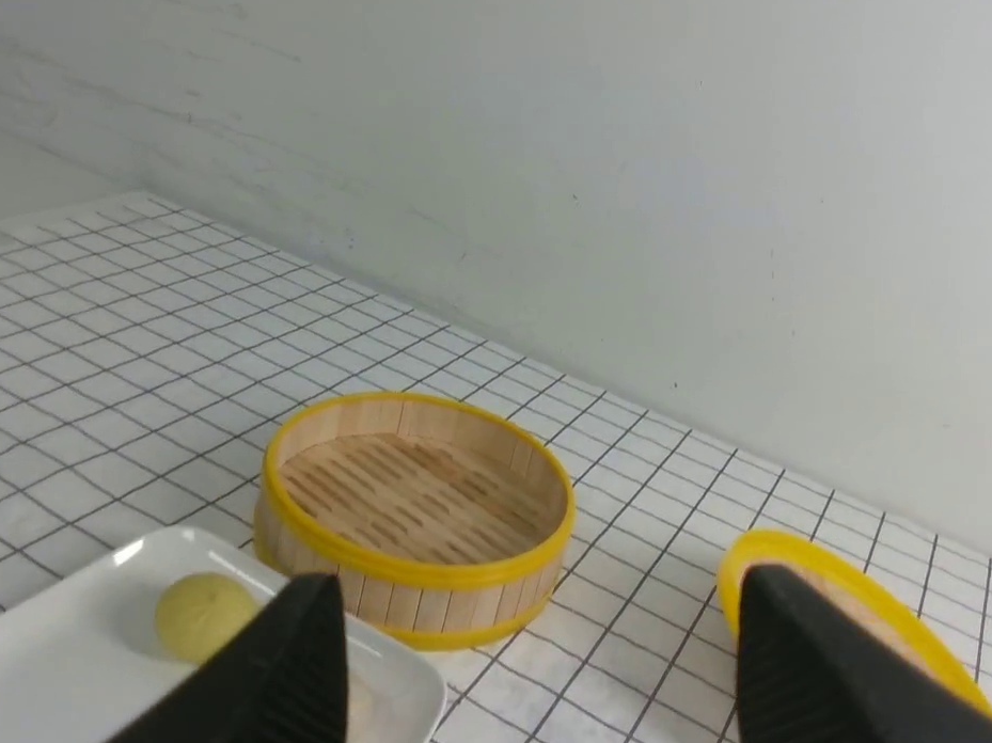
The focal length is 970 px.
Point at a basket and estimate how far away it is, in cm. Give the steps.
Pixel: (418, 501)
Endpoints: (275, 435), (553, 583)
Apparent span = √((553 − 275)² + (583 − 435)²) = 315 px
Physical span ≈ 22.1 cm
Distance = focal length × physical span ÷ apparent span = 970 × 22.1 ÷ 315 = 68.1 cm
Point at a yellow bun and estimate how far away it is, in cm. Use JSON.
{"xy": [204, 613], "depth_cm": 55.4}
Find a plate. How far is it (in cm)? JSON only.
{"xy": [28, 690], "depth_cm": 52.5}
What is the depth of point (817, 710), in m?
0.093
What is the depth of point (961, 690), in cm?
67.3
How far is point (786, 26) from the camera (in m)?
0.803
